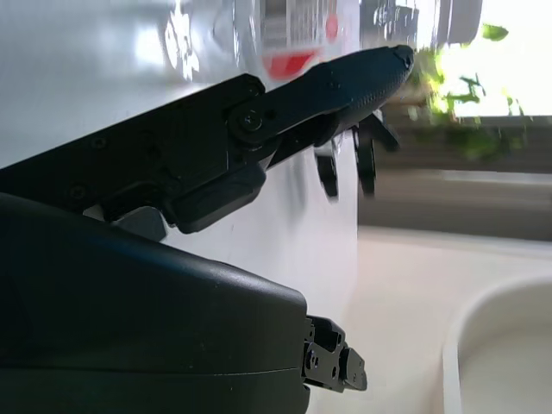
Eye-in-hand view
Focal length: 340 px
lens-to-pixel (457, 18) distance	16.3 centimetres.
distance pixel (335, 28) to pixel (457, 18)	5.9 centimetres.
pixel (335, 28) distance to camera	17.5 centimetres.
